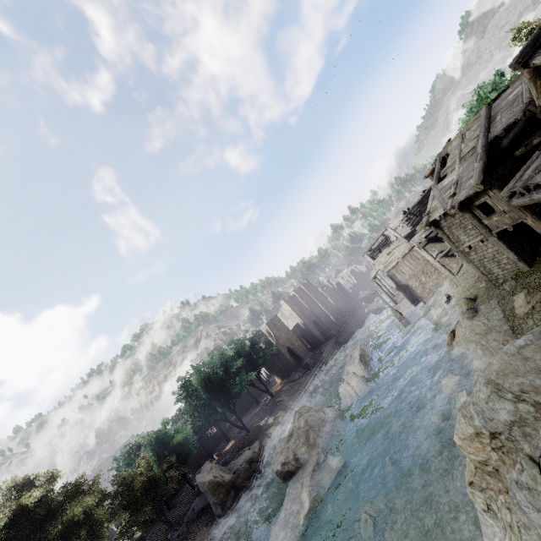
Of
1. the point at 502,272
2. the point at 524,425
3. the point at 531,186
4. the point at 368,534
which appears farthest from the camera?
the point at 502,272

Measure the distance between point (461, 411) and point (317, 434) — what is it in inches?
633

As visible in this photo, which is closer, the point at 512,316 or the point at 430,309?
the point at 512,316

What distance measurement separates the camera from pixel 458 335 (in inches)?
722

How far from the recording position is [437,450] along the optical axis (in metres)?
13.6

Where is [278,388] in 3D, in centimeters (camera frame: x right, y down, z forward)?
(140, 2049, 4700)

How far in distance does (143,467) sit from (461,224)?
114 ft

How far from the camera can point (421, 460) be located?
14.0 m

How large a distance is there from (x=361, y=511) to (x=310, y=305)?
49.6m

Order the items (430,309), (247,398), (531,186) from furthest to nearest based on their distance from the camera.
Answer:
1. (247,398)
2. (430,309)
3. (531,186)

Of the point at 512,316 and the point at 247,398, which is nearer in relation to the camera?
the point at 512,316

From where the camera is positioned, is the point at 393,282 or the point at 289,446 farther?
the point at 393,282

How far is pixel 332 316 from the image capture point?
64500mm

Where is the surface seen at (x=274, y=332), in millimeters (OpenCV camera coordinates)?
(715, 11685, 50875)

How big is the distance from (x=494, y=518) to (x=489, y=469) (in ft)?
5.96

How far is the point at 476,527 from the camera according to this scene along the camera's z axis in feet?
31.2

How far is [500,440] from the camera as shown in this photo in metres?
7.75

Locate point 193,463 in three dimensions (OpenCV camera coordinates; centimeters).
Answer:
(-1190, 3006, 4209)

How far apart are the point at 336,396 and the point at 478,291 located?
1665 centimetres

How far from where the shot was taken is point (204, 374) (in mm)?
36062

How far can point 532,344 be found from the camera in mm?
8375

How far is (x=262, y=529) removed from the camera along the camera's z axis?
19.2 metres

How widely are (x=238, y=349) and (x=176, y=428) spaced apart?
16.4m
